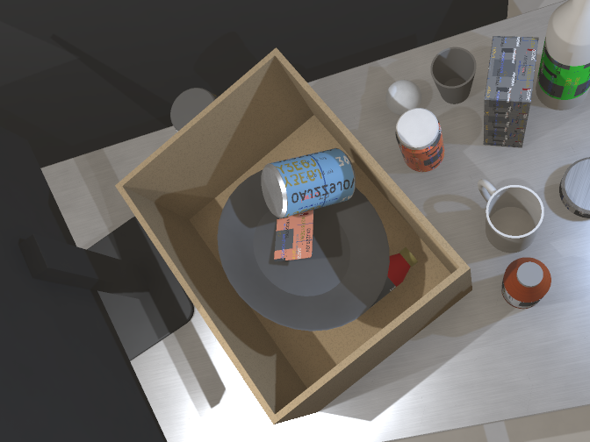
From where this photo was taken, how far away is the plate at [306, 281]?
85.2 centimetres
Camera-to-monitor at [22, 291] range?
78.2 centimetres
How far back from the lens is the jar at [420, 139]?
88.2 centimetres
